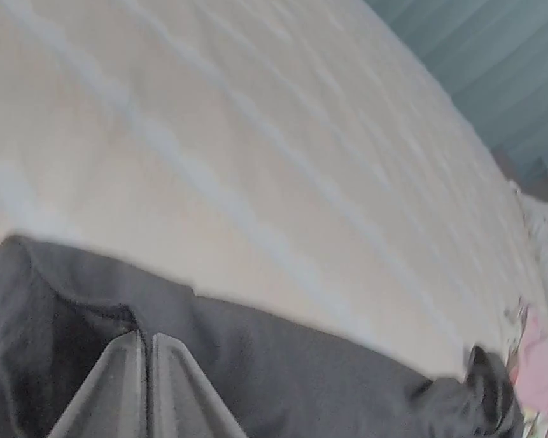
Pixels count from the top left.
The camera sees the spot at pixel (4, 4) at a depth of 11.2 centimetres.
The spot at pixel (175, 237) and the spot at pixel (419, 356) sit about 22.2 centimetres from each other.
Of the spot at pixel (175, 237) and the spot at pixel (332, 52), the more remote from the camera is the spot at pixel (332, 52).
